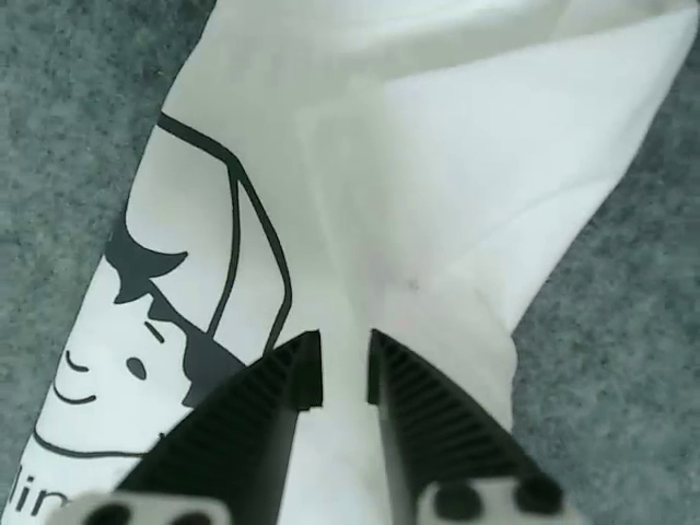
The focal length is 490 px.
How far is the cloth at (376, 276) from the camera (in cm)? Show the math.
Actual size ≈ 12.9 cm
Edge pixels: (141, 165), (510, 339)
Apparent size = sqrt((510 - 141)^2 + (339 - 165)^2) = 408 px
Distance from the camera = focal length * actual size / apparent size = 490 * 12.9 / 408 = 15.5 cm
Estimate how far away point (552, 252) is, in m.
0.15
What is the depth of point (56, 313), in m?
0.19
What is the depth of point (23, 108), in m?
0.17
